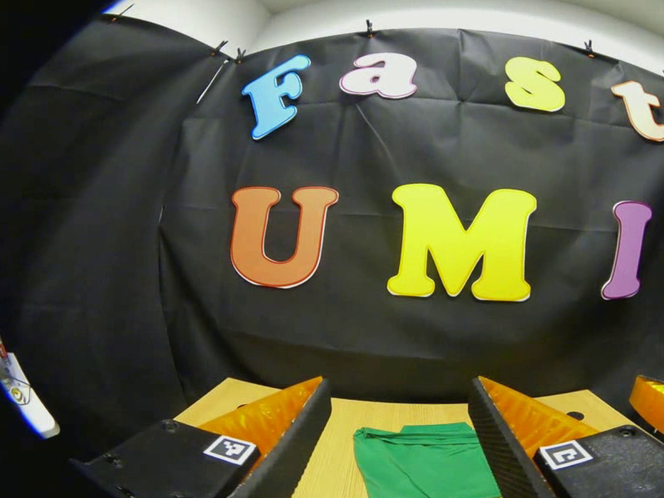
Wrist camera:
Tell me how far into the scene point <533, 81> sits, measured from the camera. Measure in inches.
18.3 inches.
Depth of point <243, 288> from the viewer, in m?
0.648 meters.
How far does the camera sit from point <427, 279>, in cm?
54.4 centimeters.
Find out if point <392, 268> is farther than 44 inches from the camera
No.
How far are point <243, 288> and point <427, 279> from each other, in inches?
17.7 inches.
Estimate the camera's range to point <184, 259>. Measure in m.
0.682 meters.
